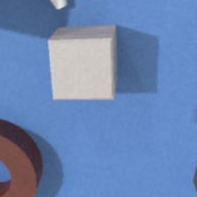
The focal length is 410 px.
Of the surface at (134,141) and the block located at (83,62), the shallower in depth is the block located at (83,62).
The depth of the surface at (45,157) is 25.7 cm.
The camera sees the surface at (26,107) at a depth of 24.5 cm.
